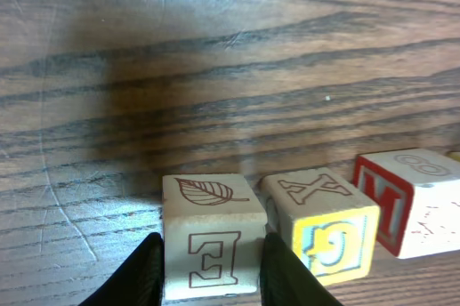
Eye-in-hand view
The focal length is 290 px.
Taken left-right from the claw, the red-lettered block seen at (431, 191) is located 0.073 m to the right.
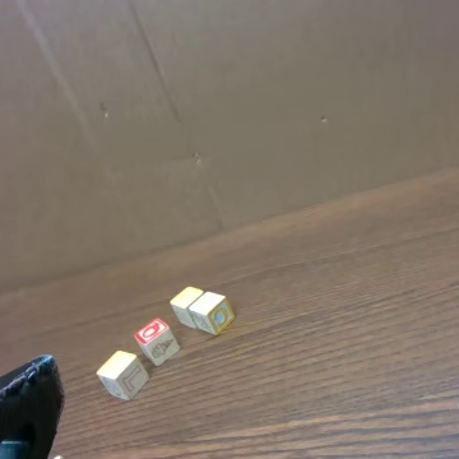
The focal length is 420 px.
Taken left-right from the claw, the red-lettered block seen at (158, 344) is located 0.101 m to the left.
